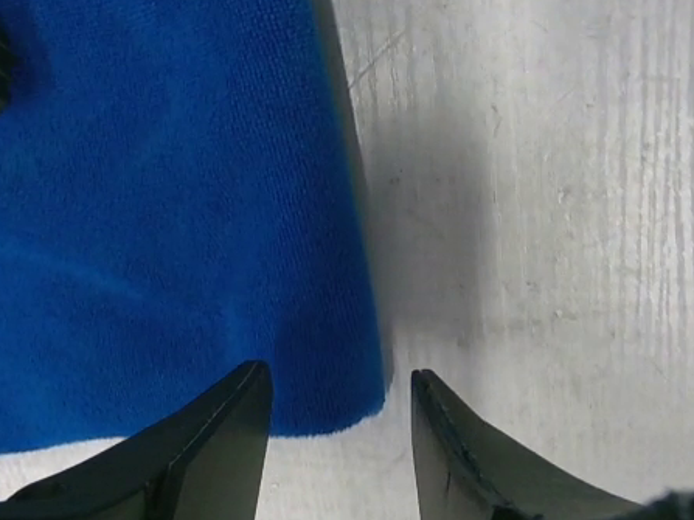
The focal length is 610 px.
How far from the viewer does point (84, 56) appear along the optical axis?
15.9cm

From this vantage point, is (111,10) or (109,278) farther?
(109,278)

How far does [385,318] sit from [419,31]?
7.6 cm

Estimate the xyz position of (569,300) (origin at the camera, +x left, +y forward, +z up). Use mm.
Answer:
(-59, 160, -11)

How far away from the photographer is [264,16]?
0.476 ft

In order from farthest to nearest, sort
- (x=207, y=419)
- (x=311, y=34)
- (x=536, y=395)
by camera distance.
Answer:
(x=536, y=395)
(x=311, y=34)
(x=207, y=419)

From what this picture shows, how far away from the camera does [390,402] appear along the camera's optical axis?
0.18 m

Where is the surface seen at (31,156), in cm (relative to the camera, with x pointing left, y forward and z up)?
(8.6, 17.1, 2.8)

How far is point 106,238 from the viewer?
0.17 metres

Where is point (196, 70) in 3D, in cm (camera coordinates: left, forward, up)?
(3.6, 15.3, 4.6)

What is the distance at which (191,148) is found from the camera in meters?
0.16

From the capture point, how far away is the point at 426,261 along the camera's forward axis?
166 mm

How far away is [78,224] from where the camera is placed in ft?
0.57

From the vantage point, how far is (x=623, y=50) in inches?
5.54

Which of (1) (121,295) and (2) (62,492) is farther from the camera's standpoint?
(1) (121,295)

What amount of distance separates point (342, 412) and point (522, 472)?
9.8 centimetres

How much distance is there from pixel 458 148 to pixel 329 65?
0.126ft

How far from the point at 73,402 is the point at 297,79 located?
12.8 cm

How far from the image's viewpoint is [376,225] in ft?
0.55

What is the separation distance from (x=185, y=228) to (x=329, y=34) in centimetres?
6.3

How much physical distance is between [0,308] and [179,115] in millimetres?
91

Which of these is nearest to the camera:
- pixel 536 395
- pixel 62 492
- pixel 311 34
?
pixel 62 492

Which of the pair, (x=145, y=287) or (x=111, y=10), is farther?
(x=145, y=287)
